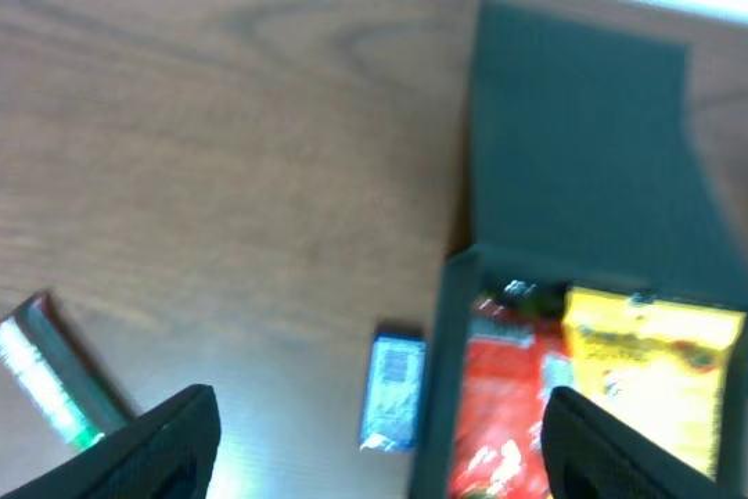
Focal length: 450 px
the yellow packet at (648, 348) left-right relation to gripper ... right
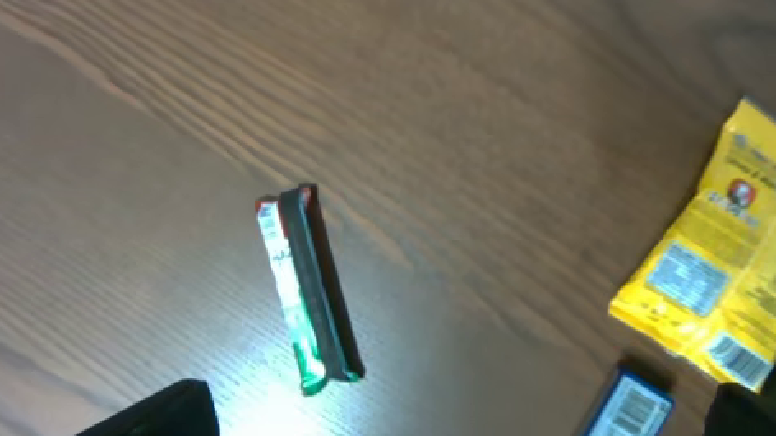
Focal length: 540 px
the yellow packet at (717, 293) left-right relation to gripper ... right
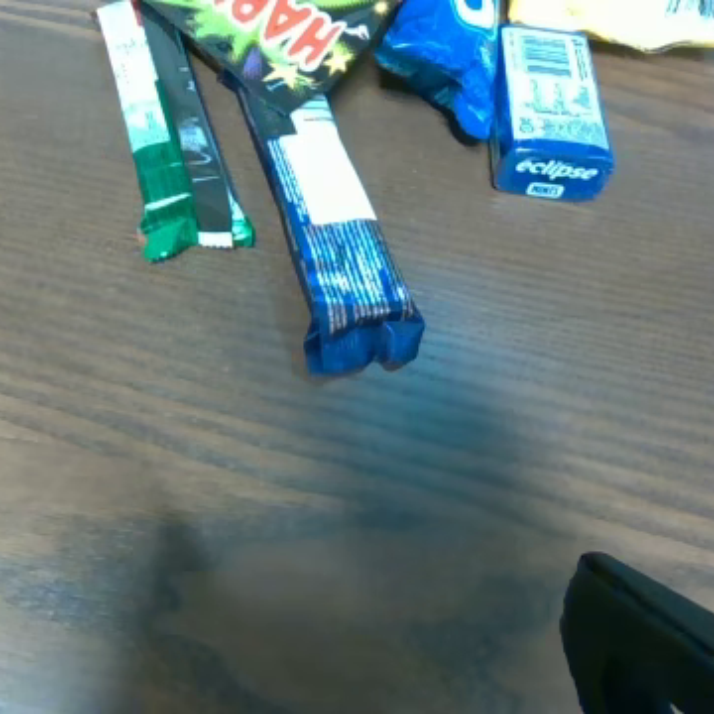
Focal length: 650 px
the yellow foil snack packet at (699, 28) left-right relation to gripper ... right
